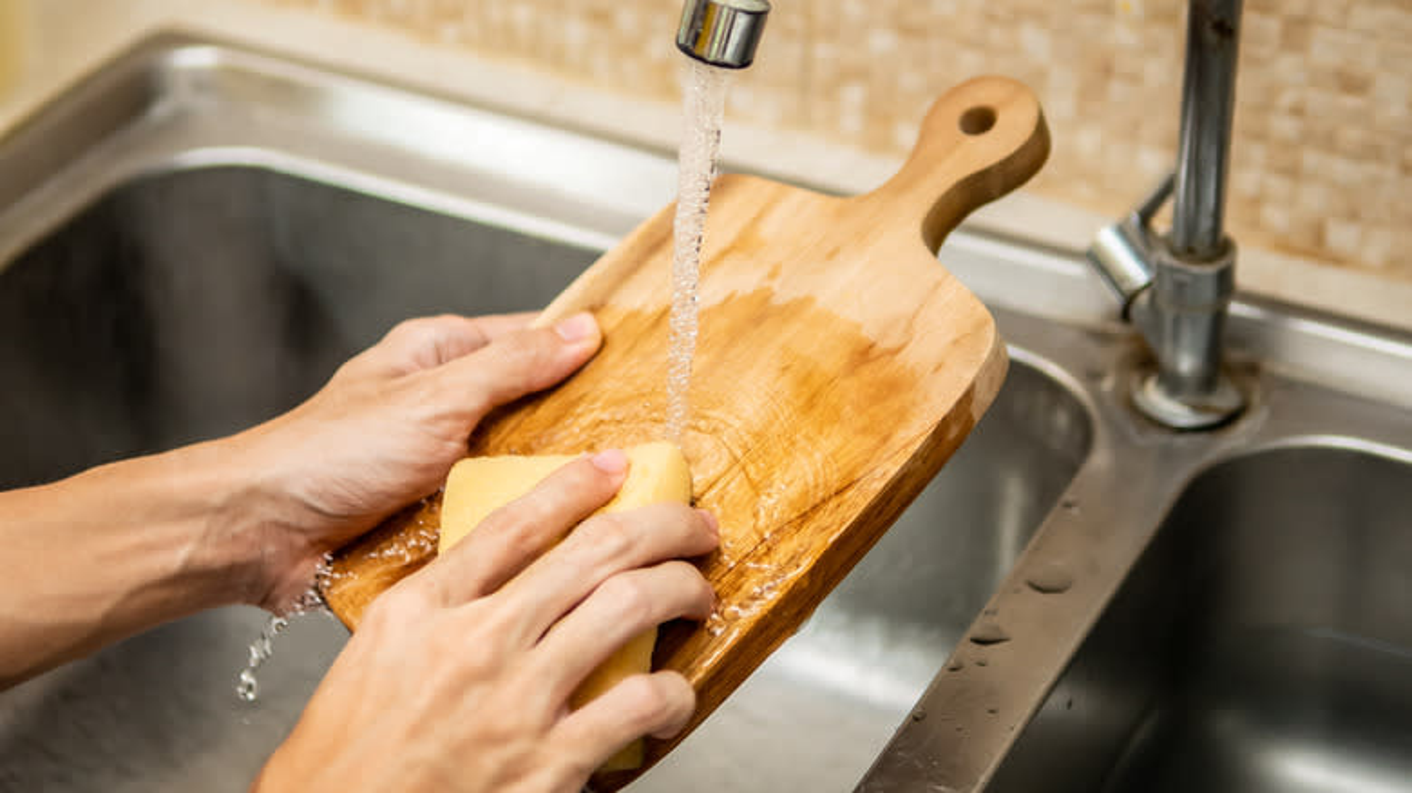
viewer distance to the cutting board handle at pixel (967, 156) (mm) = 948
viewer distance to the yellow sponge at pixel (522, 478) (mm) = 877
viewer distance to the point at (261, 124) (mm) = 1196
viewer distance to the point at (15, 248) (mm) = 1103
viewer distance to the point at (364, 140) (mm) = 1182
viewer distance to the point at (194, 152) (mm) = 1169
